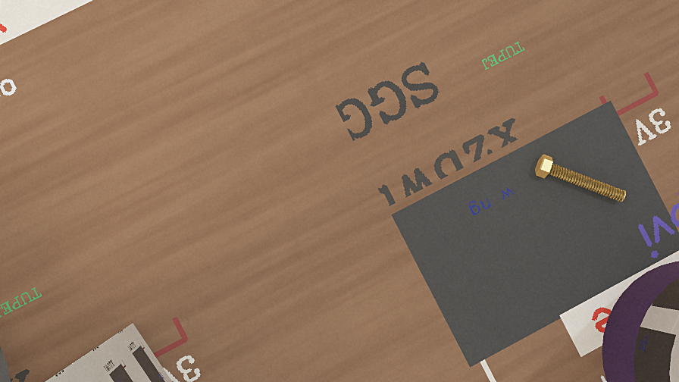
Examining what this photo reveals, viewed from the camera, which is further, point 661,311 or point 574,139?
point 574,139

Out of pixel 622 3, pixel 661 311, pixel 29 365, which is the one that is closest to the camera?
pixel 661 311

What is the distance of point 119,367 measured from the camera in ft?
1.187

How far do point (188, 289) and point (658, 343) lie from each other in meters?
0.208

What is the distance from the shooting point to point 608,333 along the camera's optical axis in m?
0.463

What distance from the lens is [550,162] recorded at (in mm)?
460

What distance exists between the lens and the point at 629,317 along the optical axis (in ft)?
1.460

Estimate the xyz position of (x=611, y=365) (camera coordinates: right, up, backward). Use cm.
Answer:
(12.7, -8.1, -45.5)

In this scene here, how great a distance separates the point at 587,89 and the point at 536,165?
0.149ft

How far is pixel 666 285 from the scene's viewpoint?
17.03 inches

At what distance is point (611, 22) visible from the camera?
476 mm

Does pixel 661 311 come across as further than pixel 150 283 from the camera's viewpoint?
No

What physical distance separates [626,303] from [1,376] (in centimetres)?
28.5

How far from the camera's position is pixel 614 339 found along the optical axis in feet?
1.489

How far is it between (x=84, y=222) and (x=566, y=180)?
226mm

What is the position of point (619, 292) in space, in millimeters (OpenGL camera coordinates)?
(134, -49, -470)

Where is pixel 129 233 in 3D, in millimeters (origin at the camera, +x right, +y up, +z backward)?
(-97, -19, -452)

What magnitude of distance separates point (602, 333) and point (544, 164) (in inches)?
3.39

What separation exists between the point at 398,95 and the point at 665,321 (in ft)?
0.518

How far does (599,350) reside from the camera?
46.8 centimetres

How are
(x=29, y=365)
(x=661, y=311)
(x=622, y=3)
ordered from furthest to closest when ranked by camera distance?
(x=622, y=3) > (x=29, y=365) > (x=661, y=311)

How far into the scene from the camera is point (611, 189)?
465 mm
